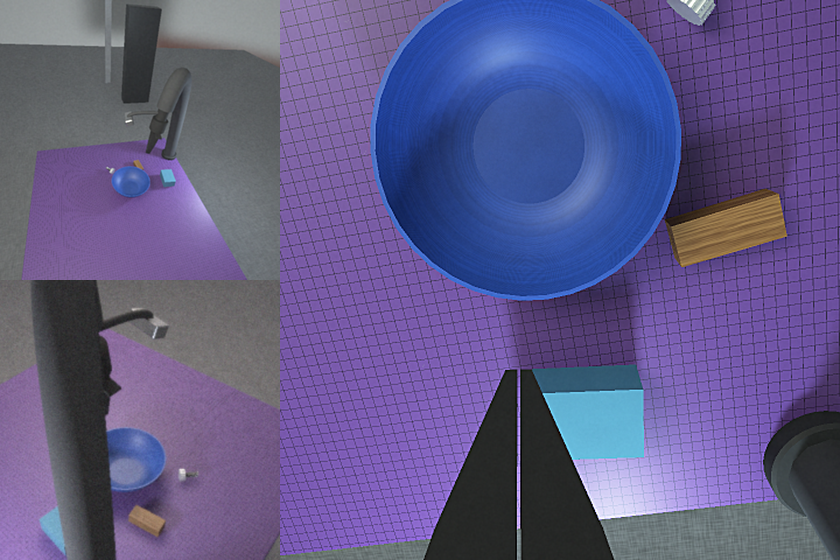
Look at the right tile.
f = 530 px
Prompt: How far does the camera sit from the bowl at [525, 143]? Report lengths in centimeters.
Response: around 36.5 centimeters

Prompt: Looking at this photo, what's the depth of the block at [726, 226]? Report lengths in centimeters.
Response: around 36.3 centimeters

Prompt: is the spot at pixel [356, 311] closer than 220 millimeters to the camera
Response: no

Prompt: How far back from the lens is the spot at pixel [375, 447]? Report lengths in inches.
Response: around 17.5 inches

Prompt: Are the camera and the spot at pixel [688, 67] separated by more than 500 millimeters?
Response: no

